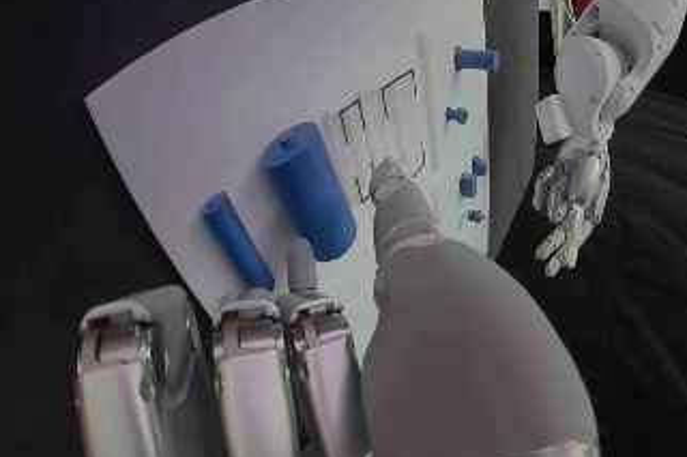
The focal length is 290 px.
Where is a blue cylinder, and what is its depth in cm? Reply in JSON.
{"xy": [297, 164], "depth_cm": 12.9}
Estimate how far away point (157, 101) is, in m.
0.096
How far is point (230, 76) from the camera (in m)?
0.119
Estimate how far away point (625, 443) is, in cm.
49.6
